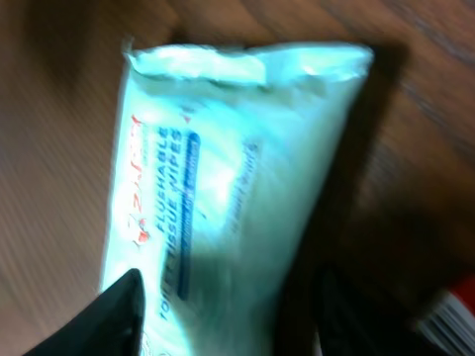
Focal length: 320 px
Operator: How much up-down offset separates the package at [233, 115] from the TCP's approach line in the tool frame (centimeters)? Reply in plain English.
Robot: Looks like 5.2 cm up.
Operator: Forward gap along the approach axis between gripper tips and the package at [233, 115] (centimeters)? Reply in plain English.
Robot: 0.7 cm in the pointing direction.
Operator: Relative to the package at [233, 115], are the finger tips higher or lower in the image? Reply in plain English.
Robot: The finger tips are lower in the image.
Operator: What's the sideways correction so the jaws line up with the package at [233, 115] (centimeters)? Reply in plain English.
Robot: 0.3 cm right, roughly.
